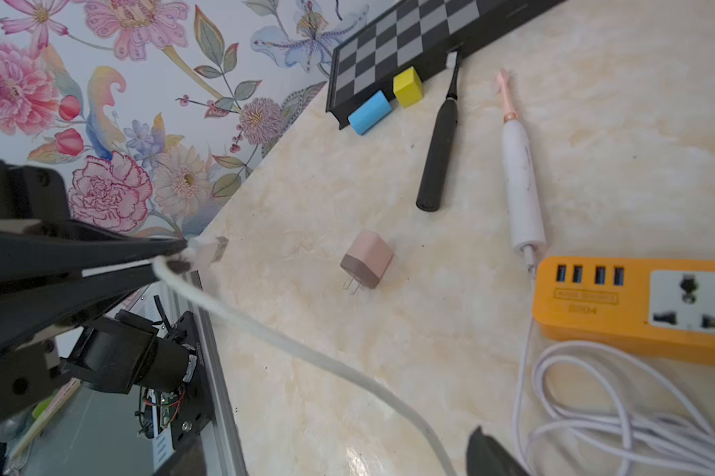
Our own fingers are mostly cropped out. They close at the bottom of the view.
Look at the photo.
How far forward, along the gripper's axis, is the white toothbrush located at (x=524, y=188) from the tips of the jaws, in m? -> Still 0.229 m.
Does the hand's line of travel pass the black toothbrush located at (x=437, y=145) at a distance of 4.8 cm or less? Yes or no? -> no
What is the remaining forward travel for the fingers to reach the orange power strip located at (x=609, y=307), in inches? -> 4.8 in from the fingertips.
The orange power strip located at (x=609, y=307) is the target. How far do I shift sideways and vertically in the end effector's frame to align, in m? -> Move 0.167 m right and 0.033 m down.
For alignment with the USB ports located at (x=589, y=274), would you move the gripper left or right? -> Right, I think.
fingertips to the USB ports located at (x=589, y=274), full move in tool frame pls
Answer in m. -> Go 0.164 m right, 0.023 m down and 0.143 m forward.
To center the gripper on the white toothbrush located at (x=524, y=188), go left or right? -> It's right for the white toothbrush located at (x=524, y=188).
